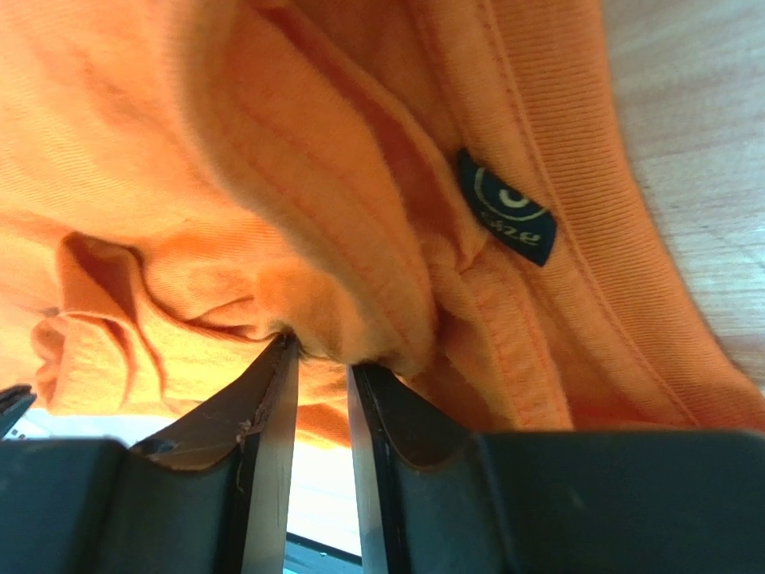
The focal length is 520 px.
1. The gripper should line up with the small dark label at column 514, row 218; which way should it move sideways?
Right
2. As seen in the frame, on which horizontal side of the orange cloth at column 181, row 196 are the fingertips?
Right
